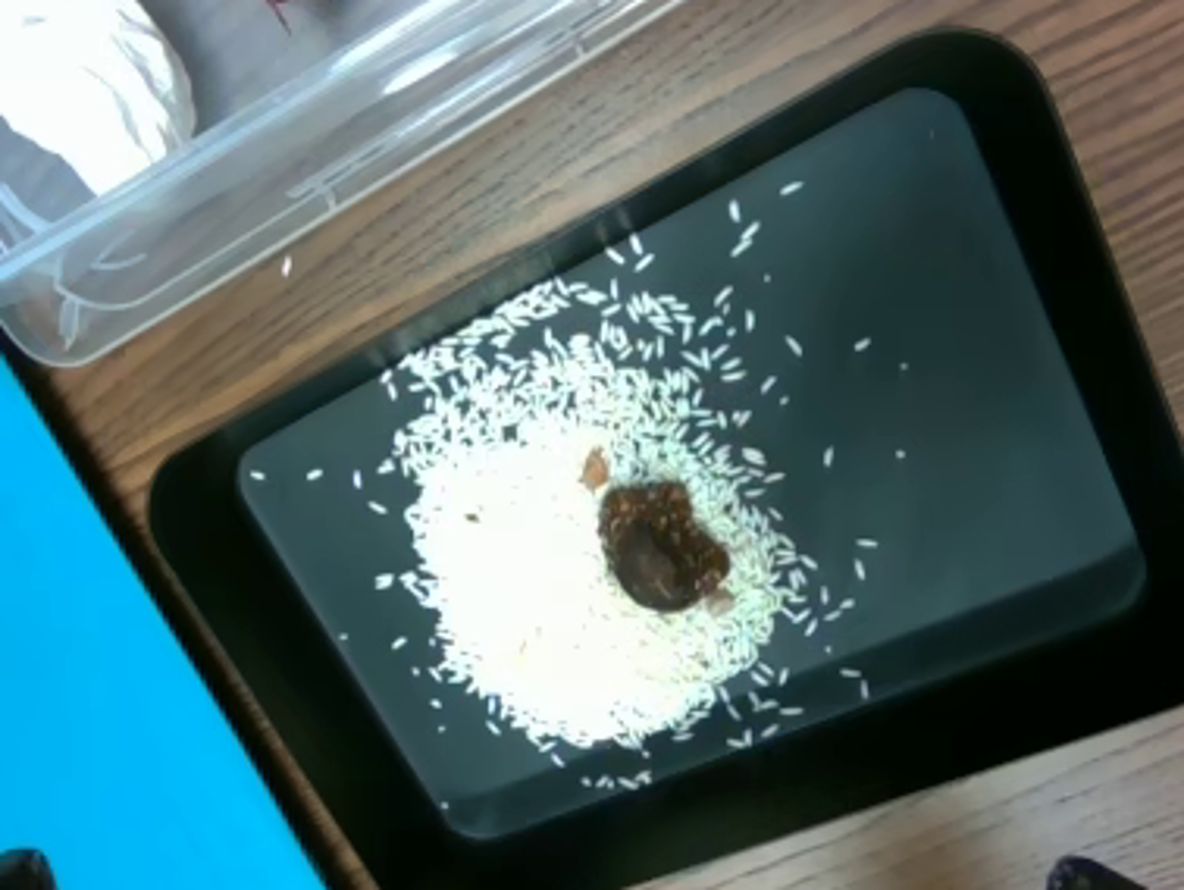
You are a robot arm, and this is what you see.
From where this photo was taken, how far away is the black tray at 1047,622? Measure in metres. about 0.309 m
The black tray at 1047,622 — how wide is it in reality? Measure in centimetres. about 19.8 cm
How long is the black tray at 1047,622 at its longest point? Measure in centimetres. about 28.5 cm
